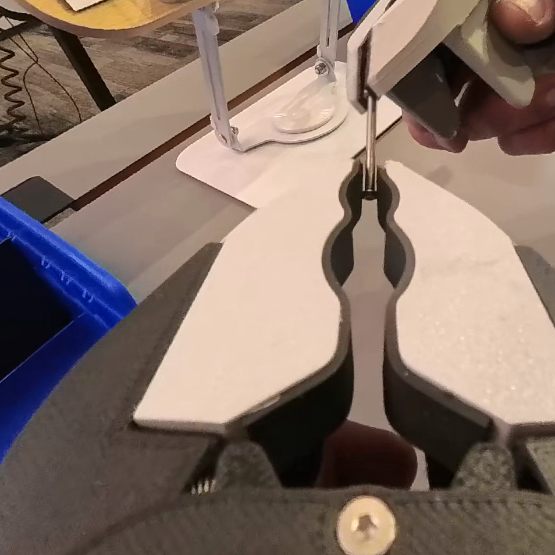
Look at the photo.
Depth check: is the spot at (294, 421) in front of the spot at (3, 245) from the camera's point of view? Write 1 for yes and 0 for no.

1

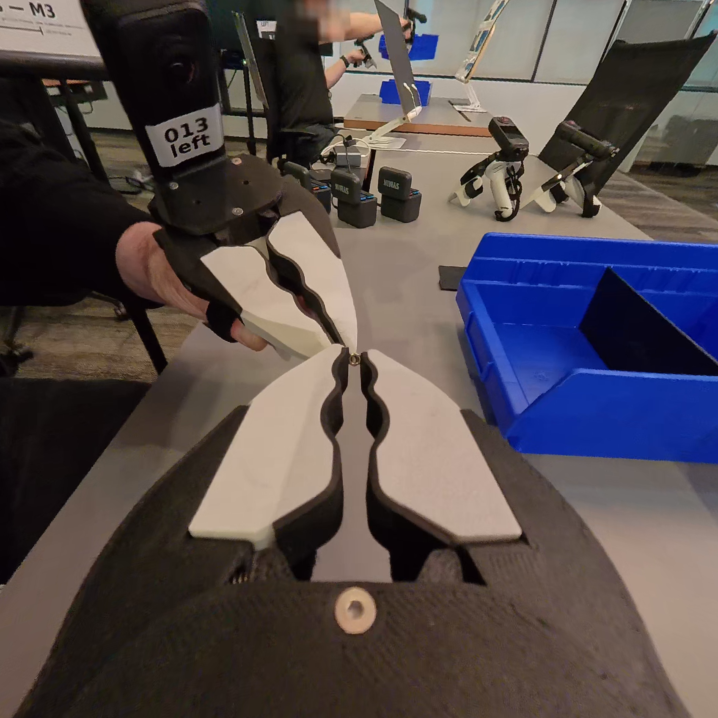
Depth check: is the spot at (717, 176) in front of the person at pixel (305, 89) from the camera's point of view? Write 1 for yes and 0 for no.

0

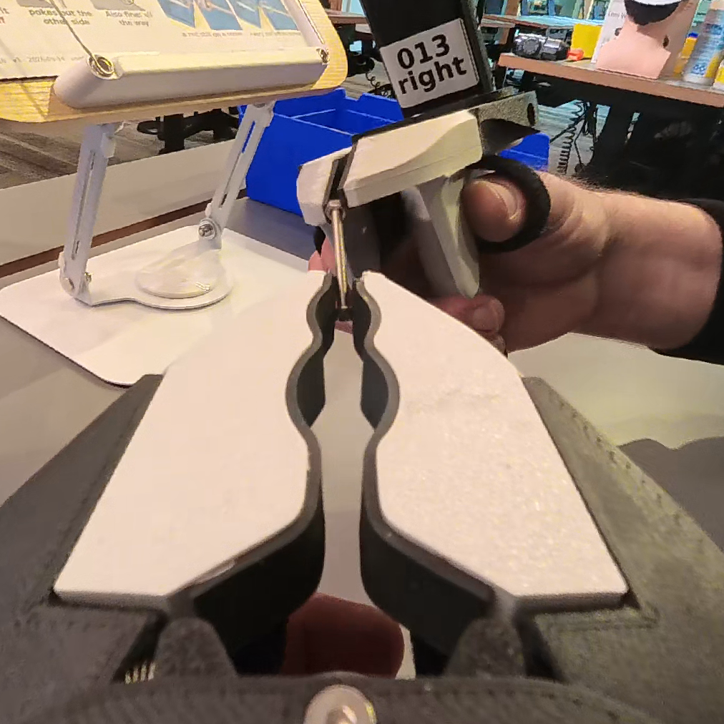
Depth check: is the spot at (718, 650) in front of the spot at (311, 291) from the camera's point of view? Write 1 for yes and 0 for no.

1

